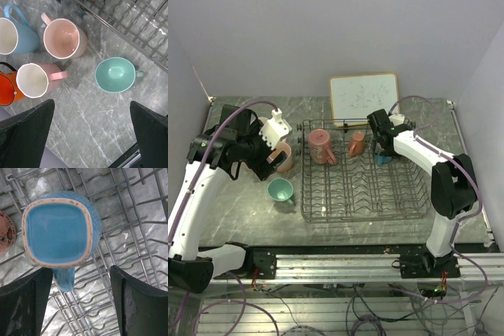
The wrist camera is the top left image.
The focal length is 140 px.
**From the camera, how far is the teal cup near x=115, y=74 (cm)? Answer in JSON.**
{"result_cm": 37.6}

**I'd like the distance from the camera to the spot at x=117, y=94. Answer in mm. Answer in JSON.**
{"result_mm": 386}

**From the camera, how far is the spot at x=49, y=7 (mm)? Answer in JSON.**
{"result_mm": 395}

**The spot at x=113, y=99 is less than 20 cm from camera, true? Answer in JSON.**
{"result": false}

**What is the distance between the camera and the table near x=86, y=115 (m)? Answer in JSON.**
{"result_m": 0.426}

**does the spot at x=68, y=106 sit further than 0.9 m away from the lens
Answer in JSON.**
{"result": false}

